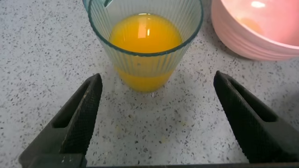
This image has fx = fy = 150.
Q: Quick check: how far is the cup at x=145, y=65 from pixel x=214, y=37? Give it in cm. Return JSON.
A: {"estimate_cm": 17.2}
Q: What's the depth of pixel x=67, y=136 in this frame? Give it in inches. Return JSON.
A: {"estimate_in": 2.7}
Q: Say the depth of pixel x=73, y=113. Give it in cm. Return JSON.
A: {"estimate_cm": 8.3}
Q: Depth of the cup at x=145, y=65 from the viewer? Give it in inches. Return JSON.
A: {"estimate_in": 4.3}
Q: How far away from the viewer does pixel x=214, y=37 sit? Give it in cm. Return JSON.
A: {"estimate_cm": 23.1}
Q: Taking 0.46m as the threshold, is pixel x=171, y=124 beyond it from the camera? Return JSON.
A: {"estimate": false}
